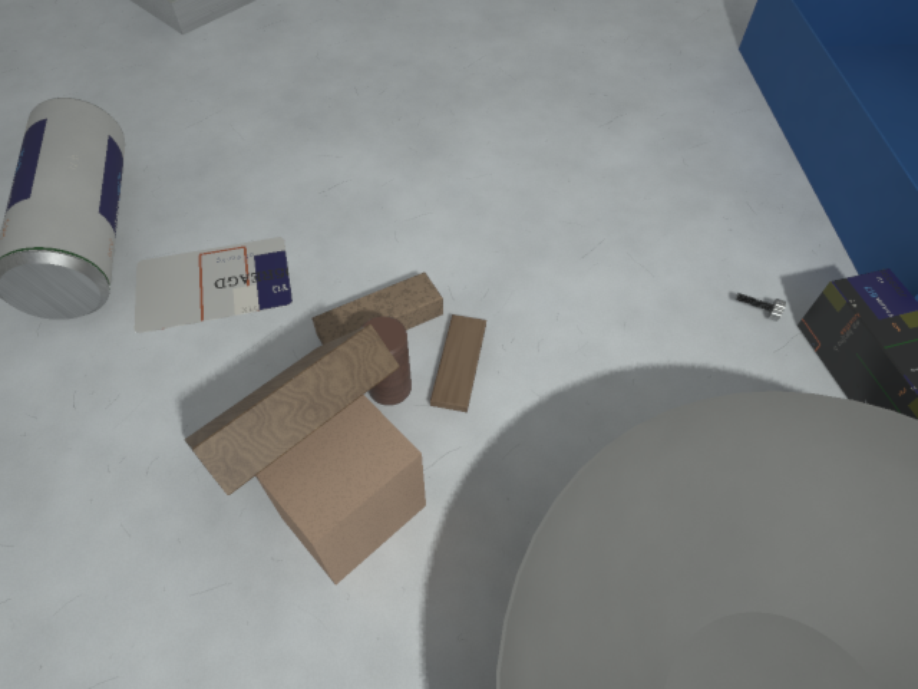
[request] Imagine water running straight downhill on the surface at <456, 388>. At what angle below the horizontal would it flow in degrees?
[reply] About 0°
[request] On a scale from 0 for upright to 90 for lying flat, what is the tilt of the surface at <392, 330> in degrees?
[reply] About 90°
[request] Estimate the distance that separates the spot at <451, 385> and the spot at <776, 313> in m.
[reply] About 0.185 meters
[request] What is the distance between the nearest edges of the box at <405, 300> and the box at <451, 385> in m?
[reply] About 0.006 meters
